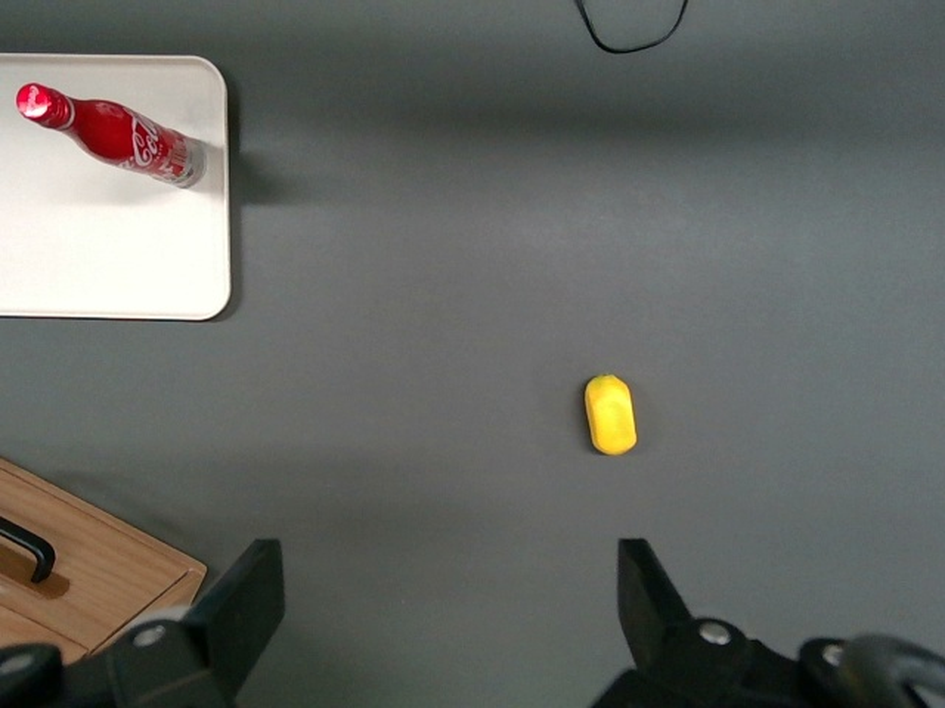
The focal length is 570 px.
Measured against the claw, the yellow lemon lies right.
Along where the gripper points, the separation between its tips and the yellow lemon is 15.6 inches.
